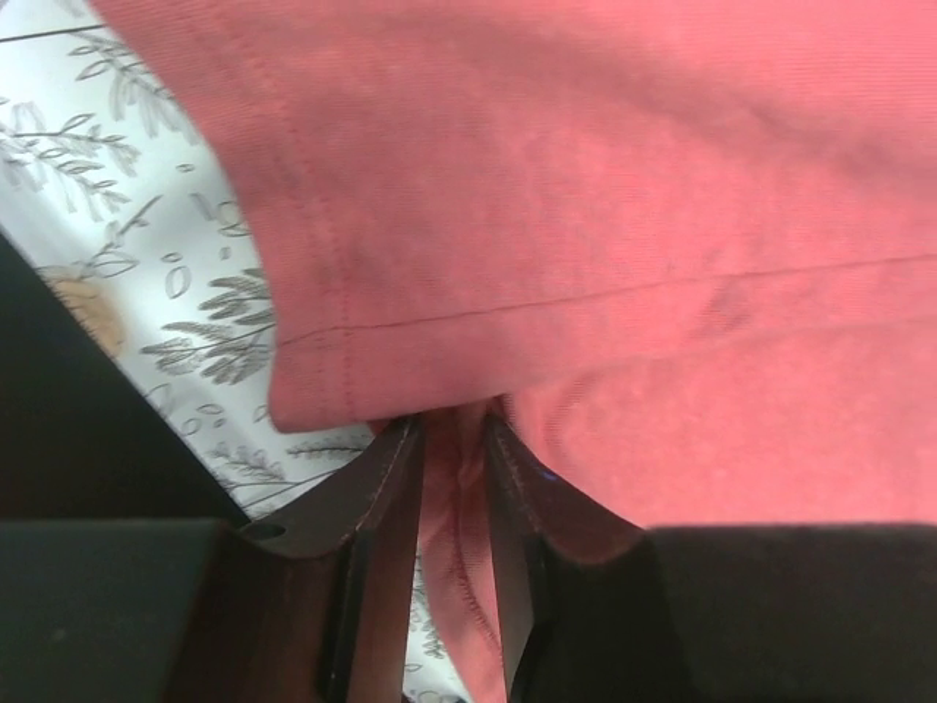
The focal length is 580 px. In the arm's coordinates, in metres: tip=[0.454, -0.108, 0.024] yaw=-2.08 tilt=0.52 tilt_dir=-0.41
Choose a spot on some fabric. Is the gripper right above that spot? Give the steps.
Fabric: pixel (639, 223)
Going straight down, the gripper lands at: (452, 421)
Error right in the image ≈ 0.041 m
Error up in the image ≈ 0.053 m
Image right, in the arm's axes = (cos(yaw), sin(yaw)) = (cos(-2.08), sin(-2.08)) = (-0.487, -0.873)
Image up, in the arm's axes = (-sin(yaw), cos(yaw)) = (0.873, -0.487)
Move = error right × image right + error up × image up = 0.041 × (-0.487, -0.873) + 0.053 × (0.873, -0.487) = (0.026, -0.062) m
New position = tip + move = (0.454, -0.108) + (0.026, -0.062) = (0.480, -0.170) m
Length of the move = √(0.026² + (-0.062)²) = 0.067 m
Lined up (within 0.02 m)? 0.067 ≥ 0.02, so no
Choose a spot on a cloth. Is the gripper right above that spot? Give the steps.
Cloth: pixel (148, 255)
Going straight down, the gripper lands at: (452, 421)
Error right in the image ≈ -0.077 m
Error up in the image ≈ 0.043 m
Image right, in the arm's axes = (cos(yaw), sin(yaw)) = (cos(-2.08), sin(-2.08)) = (-0.487, -0.873)
Image up, in the arm's axes = (-sin(yaw), cos(yaw)) = (0.873, -0.487)
Move = error right × image right + error up × image up = -0.077 × (-0.487, -0.873) + 0.043 × (0.873, -0.487) = (0.075, 0.046) m
New position = tip + move = (0.454, -0.108) + (0.075, 0.046) = (0.529, -0.062) m
Length of the move = √(0.075² + 0.046²) = 0.088 m
Lined up (within 0.02 m)? 0.088 ≥ 0.02, so no
